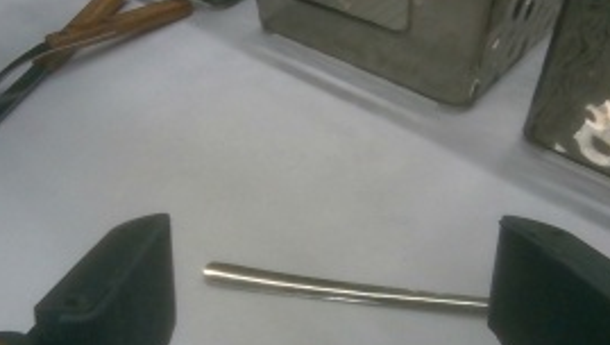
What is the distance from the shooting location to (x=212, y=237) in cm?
20.8

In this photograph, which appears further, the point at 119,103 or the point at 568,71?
the point at 119,103

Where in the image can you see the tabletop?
(261, 132)

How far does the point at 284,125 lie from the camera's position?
0.26 m

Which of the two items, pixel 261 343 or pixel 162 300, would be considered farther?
pixel 261 343

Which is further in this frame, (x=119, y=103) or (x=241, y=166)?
(x=119, y=103)

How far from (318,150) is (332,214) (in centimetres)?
4.0

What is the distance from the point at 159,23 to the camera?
1.109 ft

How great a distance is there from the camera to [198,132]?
25.8cm

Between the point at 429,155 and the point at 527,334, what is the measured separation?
5.89 inches

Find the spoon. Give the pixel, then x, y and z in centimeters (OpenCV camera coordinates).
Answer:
(341, 287), at (1.4, 4.4, 18.5)

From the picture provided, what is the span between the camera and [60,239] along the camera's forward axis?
0.701 feet

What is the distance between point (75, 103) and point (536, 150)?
0.25 m

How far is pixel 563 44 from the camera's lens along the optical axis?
0.19 metres

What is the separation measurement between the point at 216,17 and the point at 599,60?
0.784ft

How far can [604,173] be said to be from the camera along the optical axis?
0.687 feet

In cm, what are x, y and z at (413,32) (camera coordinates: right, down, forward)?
(5.1, -6.5, 23.9)

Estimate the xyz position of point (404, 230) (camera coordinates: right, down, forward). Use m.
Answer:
(0.041, 0.024, 0.202)

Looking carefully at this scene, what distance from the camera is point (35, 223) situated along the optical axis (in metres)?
0.22
